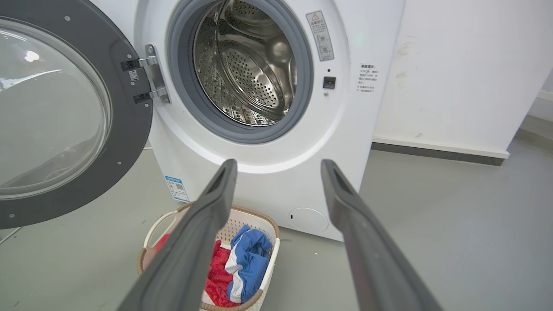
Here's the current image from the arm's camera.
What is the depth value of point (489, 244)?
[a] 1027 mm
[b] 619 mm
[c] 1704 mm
b
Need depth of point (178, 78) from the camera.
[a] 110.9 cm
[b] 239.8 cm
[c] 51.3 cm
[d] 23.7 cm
c
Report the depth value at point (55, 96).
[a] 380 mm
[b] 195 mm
a
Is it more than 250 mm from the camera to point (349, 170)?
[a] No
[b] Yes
b
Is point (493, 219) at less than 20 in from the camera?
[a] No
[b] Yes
a
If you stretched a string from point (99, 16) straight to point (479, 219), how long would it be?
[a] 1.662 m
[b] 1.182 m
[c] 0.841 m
b
